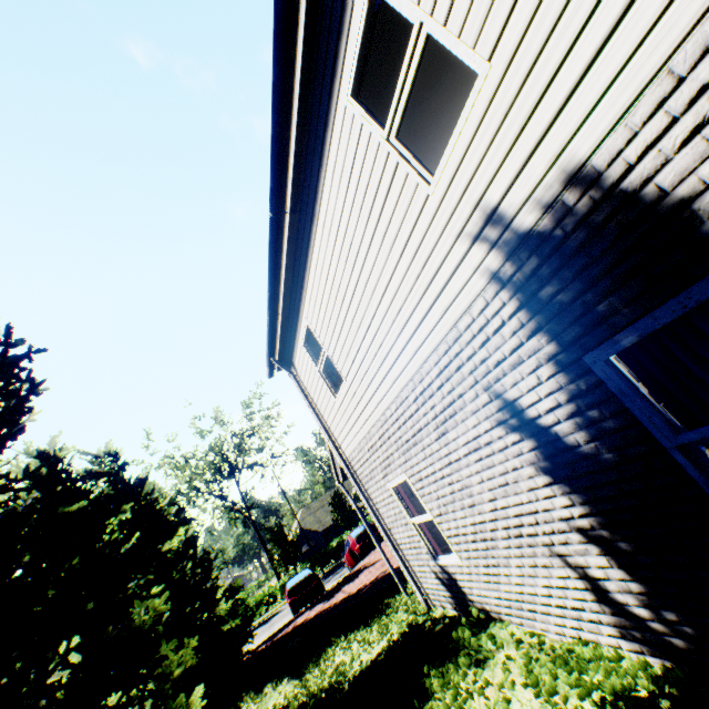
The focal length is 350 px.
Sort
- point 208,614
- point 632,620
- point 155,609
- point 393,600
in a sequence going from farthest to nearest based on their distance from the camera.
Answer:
point 208,614 → point 393,600 → point 155,609 → point 632,620

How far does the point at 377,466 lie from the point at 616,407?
16.3 ft

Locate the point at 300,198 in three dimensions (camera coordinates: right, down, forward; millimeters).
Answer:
(-829, -2401, 5469)

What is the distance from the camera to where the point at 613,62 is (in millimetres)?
1930

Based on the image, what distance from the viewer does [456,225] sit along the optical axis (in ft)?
10.5

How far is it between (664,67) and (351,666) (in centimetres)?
1040

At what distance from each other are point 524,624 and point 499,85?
6037mm

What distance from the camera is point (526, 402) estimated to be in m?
3.30

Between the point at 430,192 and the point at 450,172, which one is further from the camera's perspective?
the point at 430,192

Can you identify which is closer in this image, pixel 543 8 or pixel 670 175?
pixel 670 175

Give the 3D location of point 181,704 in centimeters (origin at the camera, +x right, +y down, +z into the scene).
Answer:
(-247, 498, 505)

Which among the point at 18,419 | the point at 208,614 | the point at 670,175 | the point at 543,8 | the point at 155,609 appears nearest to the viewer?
the point at 670,175

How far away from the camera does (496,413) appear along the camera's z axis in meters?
3.68

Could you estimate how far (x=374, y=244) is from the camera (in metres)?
4.33

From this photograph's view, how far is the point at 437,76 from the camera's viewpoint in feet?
16.5

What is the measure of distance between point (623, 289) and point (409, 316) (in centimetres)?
227

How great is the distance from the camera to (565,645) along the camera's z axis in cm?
393

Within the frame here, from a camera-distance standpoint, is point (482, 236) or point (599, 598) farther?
point (599, 598)

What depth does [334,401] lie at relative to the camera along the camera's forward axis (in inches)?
301

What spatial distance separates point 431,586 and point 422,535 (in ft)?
4.43

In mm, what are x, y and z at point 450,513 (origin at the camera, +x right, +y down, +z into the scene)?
(1422, 2360, 5262)

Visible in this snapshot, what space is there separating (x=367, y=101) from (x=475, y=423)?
4.39 metres

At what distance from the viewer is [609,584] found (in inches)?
129
